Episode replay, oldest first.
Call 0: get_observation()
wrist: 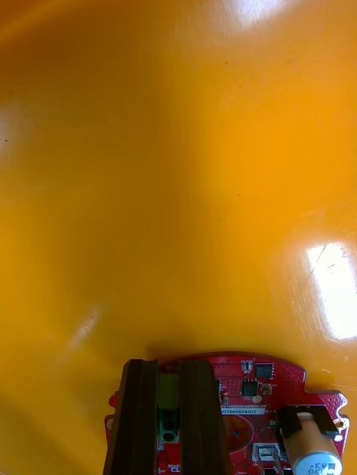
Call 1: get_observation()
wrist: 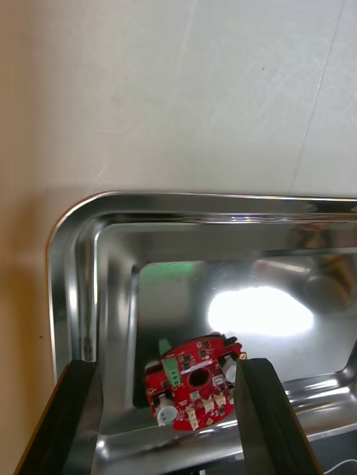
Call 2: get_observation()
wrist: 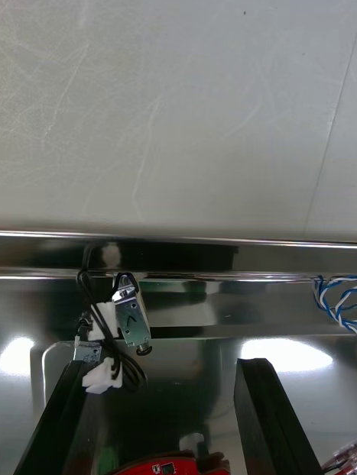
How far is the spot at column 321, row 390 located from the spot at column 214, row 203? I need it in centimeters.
Approximately 12.4 cm
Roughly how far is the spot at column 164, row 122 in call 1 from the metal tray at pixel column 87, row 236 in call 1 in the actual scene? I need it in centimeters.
Approximately 8.4 cm
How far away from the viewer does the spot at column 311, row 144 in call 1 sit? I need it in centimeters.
Approximately 21.2 cm
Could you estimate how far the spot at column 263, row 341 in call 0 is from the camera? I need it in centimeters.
Approximately 10.4 cm
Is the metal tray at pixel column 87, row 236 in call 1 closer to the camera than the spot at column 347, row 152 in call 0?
No
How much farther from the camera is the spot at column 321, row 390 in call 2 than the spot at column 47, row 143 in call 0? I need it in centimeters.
9.5 cm
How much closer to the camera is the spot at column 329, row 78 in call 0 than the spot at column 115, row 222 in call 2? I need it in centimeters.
5.3 cm
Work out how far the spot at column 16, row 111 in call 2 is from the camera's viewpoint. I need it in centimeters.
Approximately 10.0 cm
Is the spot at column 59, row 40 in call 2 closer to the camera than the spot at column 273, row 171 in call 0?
No
